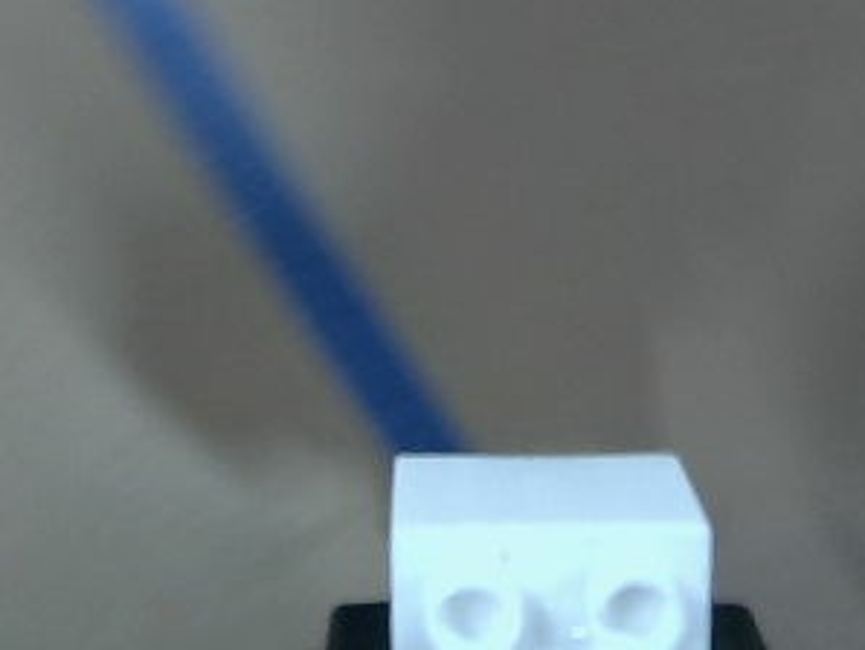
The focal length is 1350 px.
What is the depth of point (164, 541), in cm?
20.0
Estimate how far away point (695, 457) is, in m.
0.20
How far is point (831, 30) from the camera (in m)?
0.19
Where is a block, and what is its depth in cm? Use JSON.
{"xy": [547, 576], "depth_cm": 14.1}
